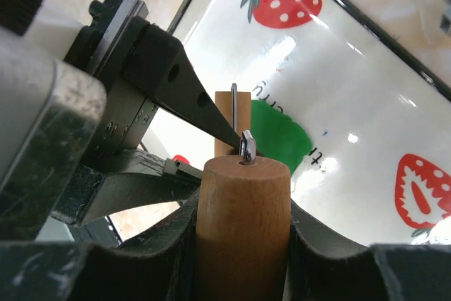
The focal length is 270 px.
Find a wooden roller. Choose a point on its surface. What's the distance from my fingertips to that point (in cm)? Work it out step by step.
Where the fingertips would meet: at (244, 189), depth ≈ 14.9 cm
Wooden roller: at (242, 225), depth ≈ 8.3 cm
Ahead = object depth - fingertip depth = 8.3 - 14.9 = -6.6 cm
Right of the fingertips ≈ 0.1 cm
Down from the fingertips ≈ 0.2 cm
Straight-line distance = √(ahead² + right² + down²) = √((-6.6)² + 0.1² + 0.2²) = 6.6 cm
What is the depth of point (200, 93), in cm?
12.5
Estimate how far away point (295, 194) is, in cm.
25.8
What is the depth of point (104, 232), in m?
0.442
